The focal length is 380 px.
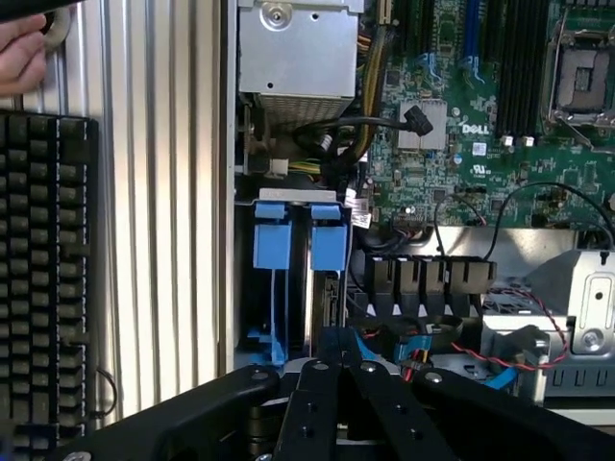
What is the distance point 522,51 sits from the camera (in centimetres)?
34.9

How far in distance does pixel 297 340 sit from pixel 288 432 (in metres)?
0.189

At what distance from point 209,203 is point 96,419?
255 millimetres

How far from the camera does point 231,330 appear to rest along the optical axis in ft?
0.709

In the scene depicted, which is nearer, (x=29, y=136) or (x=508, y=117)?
(x=29, y=136)

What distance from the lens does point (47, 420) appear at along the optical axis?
0.357 m

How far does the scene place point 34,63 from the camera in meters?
0.308

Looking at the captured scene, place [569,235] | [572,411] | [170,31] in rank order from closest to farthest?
[572,411]
[170,31]
[569,235]

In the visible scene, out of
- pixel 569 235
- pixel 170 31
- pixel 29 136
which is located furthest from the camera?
pixel 569 235

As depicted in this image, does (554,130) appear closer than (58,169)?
No

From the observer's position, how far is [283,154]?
0.351 m

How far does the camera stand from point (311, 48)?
200mm

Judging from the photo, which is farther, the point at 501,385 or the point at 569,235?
the point at 569,235

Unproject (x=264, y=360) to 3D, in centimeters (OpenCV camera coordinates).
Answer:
(-3.0, 8.8, 26.3)

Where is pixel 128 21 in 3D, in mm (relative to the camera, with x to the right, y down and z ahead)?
(-165, -197, 345)

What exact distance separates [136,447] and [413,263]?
0.827ft

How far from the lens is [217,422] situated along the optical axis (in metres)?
0.091

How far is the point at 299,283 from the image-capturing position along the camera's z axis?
258 millimetres

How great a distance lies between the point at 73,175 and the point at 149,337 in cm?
17.6

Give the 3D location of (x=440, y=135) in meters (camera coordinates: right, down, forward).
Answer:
(0.123, -0.091, 0.347)

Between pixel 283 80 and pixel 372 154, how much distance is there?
172mm

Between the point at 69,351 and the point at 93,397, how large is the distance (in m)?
0.064

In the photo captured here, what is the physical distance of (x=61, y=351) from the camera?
13.90 inches
